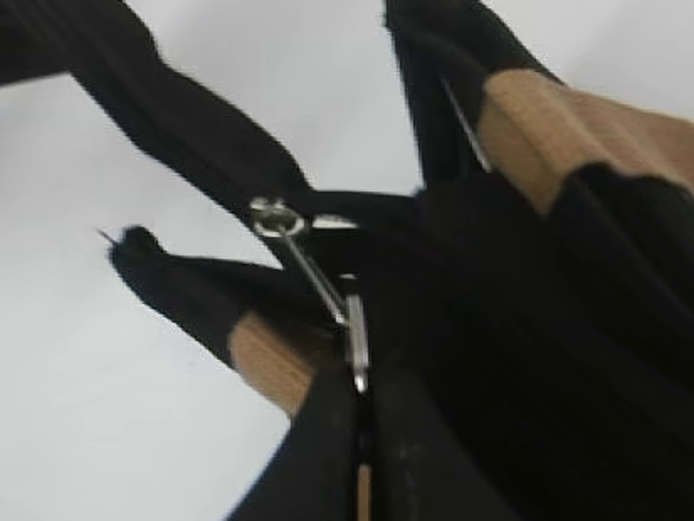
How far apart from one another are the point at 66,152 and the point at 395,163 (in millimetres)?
168

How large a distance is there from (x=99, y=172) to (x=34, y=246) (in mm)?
48

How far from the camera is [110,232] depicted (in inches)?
15.48

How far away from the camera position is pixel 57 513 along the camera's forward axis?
370 millimetres

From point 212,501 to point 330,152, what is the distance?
15.8 centimetres

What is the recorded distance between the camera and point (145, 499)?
35.8cm

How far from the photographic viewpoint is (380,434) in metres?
0.098

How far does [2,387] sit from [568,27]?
302 millimetres

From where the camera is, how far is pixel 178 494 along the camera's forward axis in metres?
0.352

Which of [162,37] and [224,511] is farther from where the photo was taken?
[162,37]

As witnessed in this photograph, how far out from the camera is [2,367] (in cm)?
39.5

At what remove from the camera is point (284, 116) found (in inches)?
14.84

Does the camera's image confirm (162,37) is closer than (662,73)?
No

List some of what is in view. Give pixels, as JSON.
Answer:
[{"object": "bag", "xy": [642, 447]}, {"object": "silver zipper", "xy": [325, 286]}]

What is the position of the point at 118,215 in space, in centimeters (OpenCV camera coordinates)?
(-10.7, -2.1, 39.3)

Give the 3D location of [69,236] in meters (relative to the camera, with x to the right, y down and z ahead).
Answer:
(-0.132, -0.012, 0.399)

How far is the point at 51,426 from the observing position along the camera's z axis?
38.0cm
